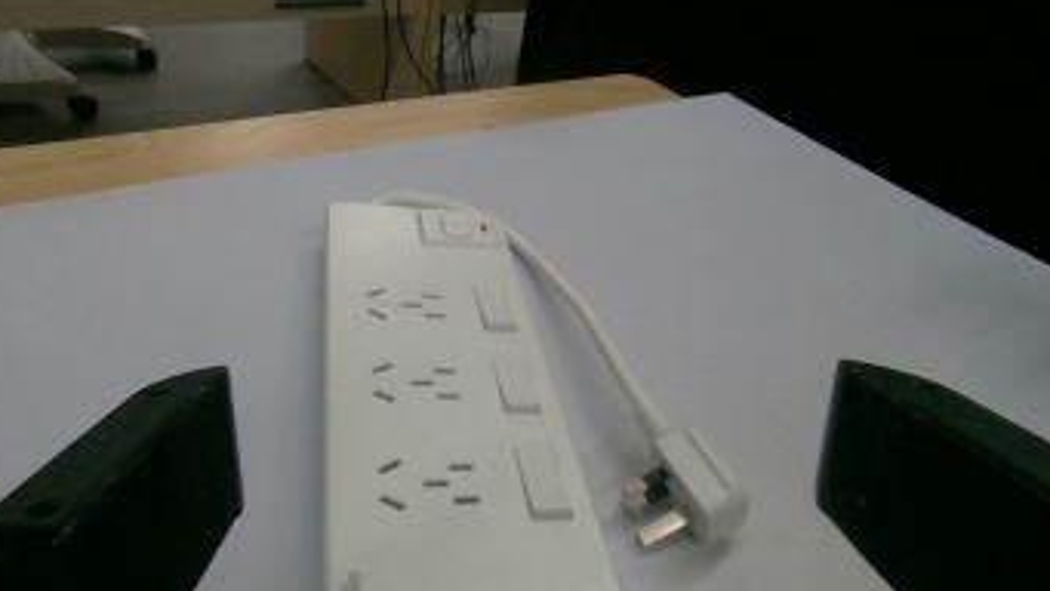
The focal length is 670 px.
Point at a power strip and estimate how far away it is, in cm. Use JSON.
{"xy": [469, 583], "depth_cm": 18.9}
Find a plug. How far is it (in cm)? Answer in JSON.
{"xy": [691, 481], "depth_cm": 22.1}
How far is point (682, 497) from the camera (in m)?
0.23
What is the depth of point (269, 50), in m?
2.11
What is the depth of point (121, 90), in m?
1.75
